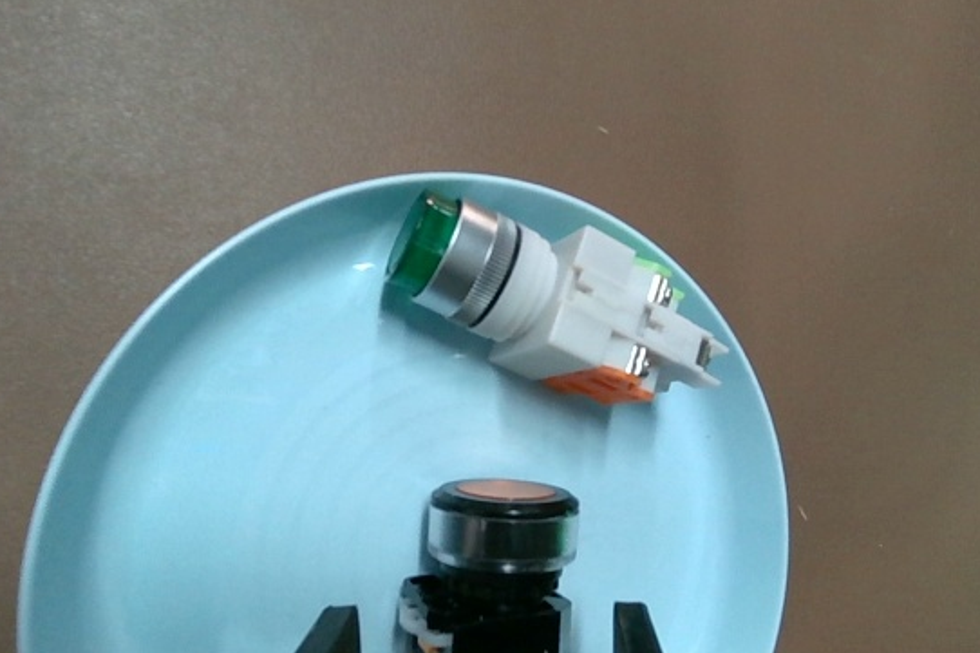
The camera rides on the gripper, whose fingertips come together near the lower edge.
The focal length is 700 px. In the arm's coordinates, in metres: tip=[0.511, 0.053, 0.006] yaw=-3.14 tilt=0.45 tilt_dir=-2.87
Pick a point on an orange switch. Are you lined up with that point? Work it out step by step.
Orange switch: pixel (499, 610)
Going straight down, the gripper lands at: (488, 638)
Gap right in the picture ~ -0.002 m
Gap up in the picture ~ 0.010 m
Picture right, in the arm's axes = (cos(yaw), sin(yaw)) = (cos(-3.14), sin(-3.14)) = (-1.000, -0.002)
Picture up, in the arm's axes = (-sin(yaw), cos(yaw)) = (0.002, -1.000)
Move = gap right * picture right + gap up * picture up = -0.002 * (-1.000, -0.002) + 0.010 * (0.002, -1.000) = (0.002, -0.010) m
Goal = tip + move = (0.511, 0.053) + (0.002, -0.010) = (0.513, 0.043) m
Distance to move = sqrt(0.002**2 + (-0.010)**2) = 0.010 m
Lined up (within 0.02 m)? 0.010 < 0.02, so yes
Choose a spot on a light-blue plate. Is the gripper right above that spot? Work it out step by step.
Light-blue plate: pixel (221, 476)
Going straight down, the gripper lands at: (488, 638)
Gap right in the picture ~ -0.058 m
Gap up in the picture ~ 0.040 m
Picture right, in the arm's axes = (cos(yaw), sin(yaw)) = (cos(-3.14), sin(-3.14)) = (-1.000, -0.002)
Picture up, in the arm's axes = (-sin(yaw), cos(yaw)) = (0.002, -1.000)
Move = gap right * picture right + gap up * picture up = -0.058 * (-1.000, -0.002) + 0.040 * (0.002, -1.000) = (0.058, -0.040) m
Goal = tip + move = (0.511, 0.053) + (0.058, -0.040) = (0.569, 0.013) m
Distance to move = sqrt(0.058**2 + (-0.040)**2) = 0.070 m
Lined up (within 0.02 m)? 0.070 >= 0.02, so no
